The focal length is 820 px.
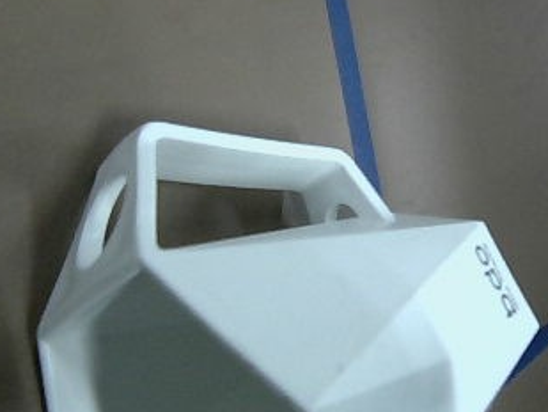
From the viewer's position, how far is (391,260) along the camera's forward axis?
187 millimetres

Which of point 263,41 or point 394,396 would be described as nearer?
point 394,396

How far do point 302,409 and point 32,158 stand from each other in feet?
0.288

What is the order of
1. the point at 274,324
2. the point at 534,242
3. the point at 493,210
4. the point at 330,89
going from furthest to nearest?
the point at 534,242, the point at 493,210, the point at 330,89, the point at 274,324

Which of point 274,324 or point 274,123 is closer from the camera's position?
point 274,324

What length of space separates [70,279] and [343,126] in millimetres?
108

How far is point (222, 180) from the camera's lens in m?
0.218

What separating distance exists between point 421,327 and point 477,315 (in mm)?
27

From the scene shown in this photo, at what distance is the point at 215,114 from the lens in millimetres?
225

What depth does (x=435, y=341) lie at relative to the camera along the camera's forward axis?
178 millimetres

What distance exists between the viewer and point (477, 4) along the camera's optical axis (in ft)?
1.031

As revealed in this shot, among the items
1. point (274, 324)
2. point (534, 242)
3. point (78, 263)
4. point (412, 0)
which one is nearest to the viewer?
point (274, 324)

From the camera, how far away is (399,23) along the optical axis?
0.918ft

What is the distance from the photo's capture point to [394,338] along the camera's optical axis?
0.546 feet

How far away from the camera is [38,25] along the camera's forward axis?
0.190 m

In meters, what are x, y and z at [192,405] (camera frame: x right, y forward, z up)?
(-0.015, 0.156, -0.037)

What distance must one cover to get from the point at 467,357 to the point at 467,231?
40 mm

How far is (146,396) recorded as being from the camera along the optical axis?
166 mm

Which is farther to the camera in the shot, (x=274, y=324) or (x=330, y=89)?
(x=330, y=89)

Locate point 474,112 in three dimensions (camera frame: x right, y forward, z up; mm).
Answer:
(78, 314, 36)

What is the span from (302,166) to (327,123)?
0.035 metres

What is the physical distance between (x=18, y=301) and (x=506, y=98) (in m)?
0.217

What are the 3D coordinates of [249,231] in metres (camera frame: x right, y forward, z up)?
(-0.007, 0.232, -0.007)
